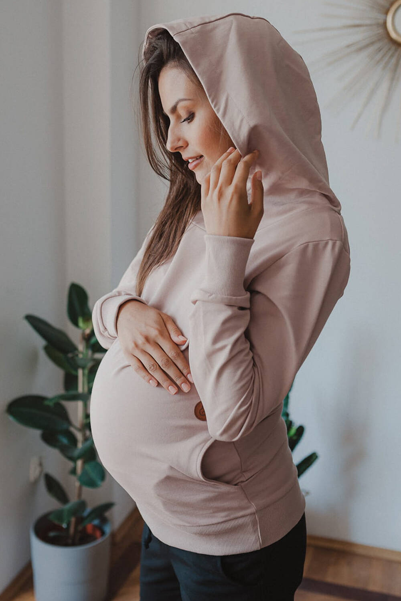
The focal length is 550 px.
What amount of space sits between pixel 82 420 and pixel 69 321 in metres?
0.41

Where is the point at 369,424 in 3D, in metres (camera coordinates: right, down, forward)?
(0.63, 0.47, 2.06)

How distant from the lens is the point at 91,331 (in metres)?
1.78

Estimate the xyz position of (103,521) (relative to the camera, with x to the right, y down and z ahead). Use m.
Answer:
(-0.33, 0.76, 1.89)

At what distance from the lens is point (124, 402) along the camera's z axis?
2.96 ft

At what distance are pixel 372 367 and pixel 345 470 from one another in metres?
0.43

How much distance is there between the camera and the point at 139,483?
2.96 feet

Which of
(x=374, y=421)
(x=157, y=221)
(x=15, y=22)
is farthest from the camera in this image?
(x=374, y=421)

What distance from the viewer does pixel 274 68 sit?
0.80 m

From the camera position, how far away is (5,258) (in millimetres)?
1666

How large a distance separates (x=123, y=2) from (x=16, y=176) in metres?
0.76

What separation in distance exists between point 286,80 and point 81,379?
1.25 metres

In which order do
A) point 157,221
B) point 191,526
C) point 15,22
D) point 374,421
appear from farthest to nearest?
point 374,421, point 15,22, point 157,221, point 191,526

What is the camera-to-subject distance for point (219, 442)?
33.3 inches

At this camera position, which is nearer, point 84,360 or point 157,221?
point 157,221

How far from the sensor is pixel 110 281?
196cm

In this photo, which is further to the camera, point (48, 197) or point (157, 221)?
point (48, 197)

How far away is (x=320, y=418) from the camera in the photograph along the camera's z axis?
2.12 m

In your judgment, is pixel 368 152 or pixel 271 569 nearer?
pixel 271 569

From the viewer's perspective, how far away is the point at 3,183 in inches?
64.2

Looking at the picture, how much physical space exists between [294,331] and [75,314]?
1.19 meters

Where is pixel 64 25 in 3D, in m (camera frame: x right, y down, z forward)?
(-0.46, -0.94, 1.86)

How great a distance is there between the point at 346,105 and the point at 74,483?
172cm
